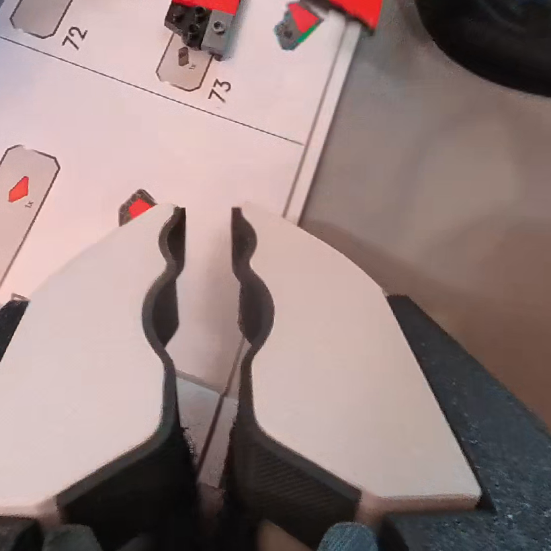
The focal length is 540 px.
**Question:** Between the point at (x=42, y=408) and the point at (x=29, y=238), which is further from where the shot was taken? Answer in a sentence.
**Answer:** Of the point at (x=29, y=238) and the point at (x=42, y=408), the one with the larger depth is the point at (x=29, y=238).

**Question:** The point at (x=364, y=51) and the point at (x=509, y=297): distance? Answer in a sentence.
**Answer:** distance from the point at (x=364, y=51) to the point at (x=509, y=297) is roughly 10 centimeters

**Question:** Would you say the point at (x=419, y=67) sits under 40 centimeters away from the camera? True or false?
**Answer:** True

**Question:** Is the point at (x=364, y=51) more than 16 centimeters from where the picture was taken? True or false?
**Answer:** True

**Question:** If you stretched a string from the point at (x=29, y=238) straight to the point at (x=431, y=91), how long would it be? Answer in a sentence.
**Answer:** Measured point to point, the point at (x=29, y=238) and the point at (x=431, y=91) are 16 centimeters apart.

